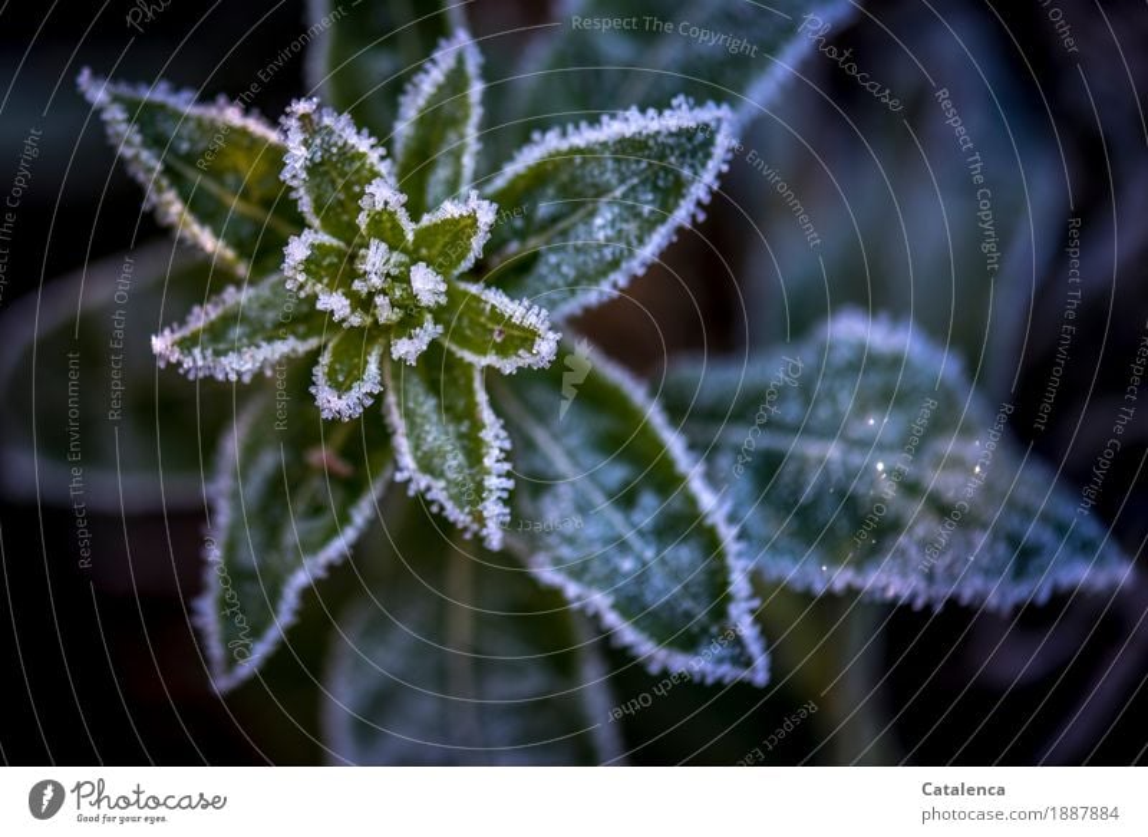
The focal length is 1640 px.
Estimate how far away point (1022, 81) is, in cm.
18.0
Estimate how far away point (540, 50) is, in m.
0.17
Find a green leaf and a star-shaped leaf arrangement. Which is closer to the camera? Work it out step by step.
Green leaf: at (887, 475), depth ≈ 16.2 cm
Star-shaped leaf arrangement: at (442, 353), depth ≈ 14.1 cm
Depths: 14.1 < 16.2
Closer to the camera: star-shaped leaf arrangement
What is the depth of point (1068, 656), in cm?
17.9
